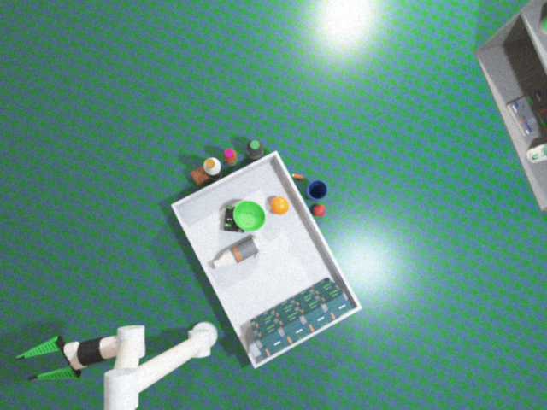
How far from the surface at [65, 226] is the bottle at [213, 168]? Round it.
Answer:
About 2 feet.
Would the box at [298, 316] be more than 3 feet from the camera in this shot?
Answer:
Yes.
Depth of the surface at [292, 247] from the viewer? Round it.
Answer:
About 5 feet.
